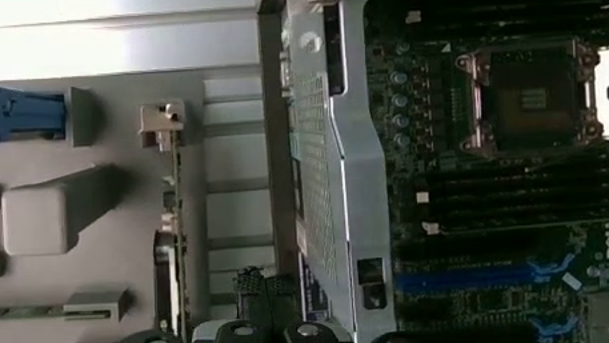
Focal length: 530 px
How wide is the CPU socket at <532, 92>, for grasping purposes?
~8 centimetres
distance from camera to the CPU socket at <532, 92>?
~35 centimetres
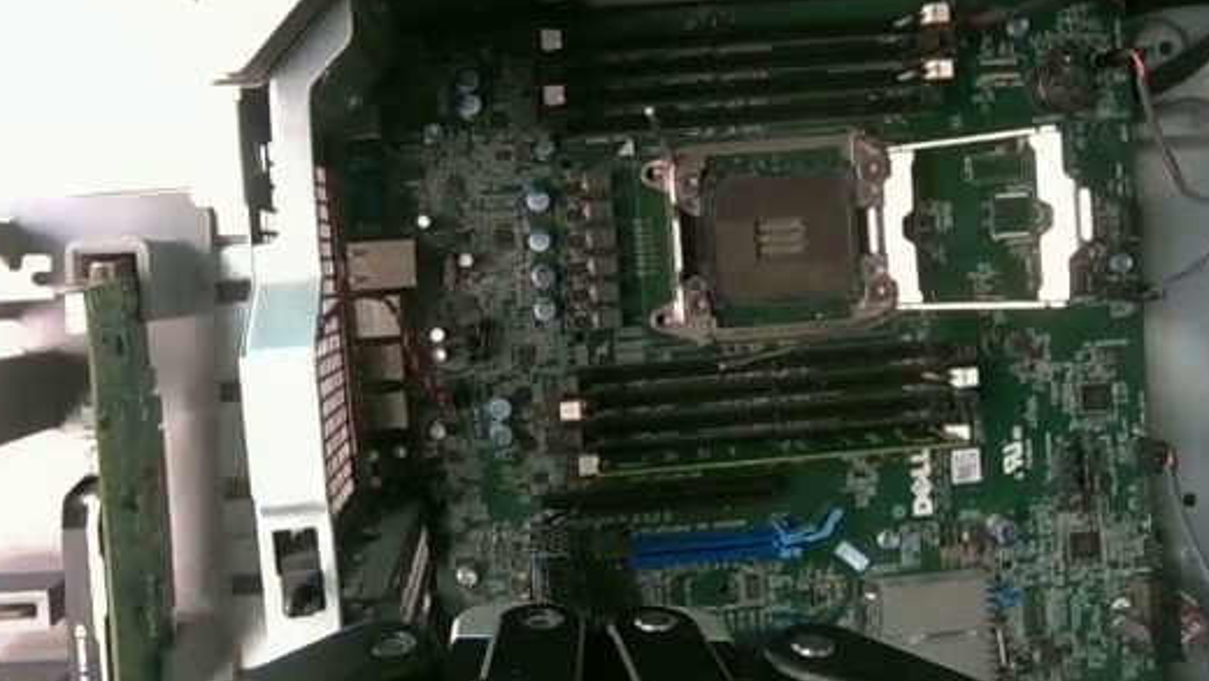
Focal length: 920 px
distance from camera to the CPU socket at <775, 219>?
~35 centimetres
